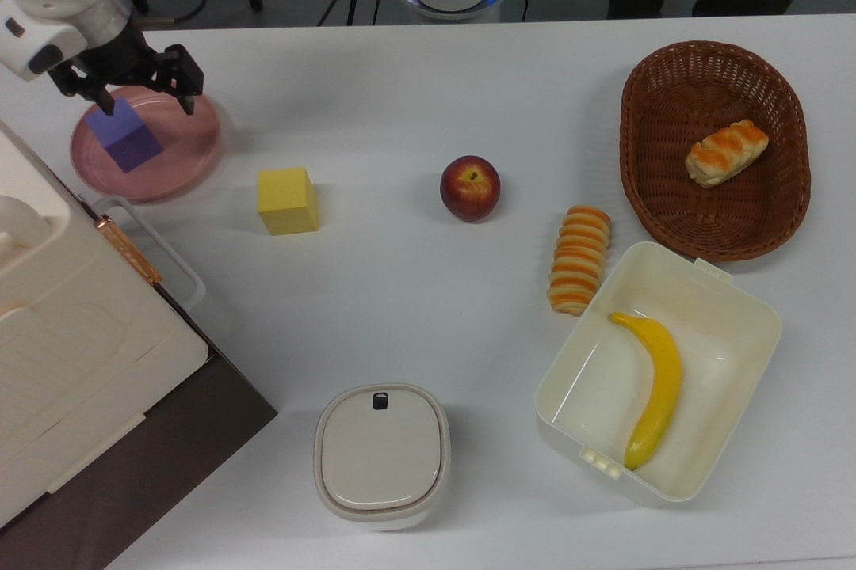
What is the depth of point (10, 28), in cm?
63.6
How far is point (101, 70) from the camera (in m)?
0.712
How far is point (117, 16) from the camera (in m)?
0.667
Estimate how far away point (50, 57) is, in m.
0.651
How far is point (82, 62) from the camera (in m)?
0.699
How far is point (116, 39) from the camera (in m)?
0.690
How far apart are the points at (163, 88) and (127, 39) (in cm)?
8.3
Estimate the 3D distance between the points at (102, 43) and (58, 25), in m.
0.055
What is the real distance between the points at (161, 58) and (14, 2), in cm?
14.9
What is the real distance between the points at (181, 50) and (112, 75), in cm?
7.6
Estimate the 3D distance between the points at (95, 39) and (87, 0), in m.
0.045
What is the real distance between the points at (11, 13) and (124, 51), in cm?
9.5
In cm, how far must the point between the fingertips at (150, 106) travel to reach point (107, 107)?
4.5
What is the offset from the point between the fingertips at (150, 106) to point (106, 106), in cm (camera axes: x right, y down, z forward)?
-4.1, 0.5, -2.0
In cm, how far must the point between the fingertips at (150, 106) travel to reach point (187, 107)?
5.3
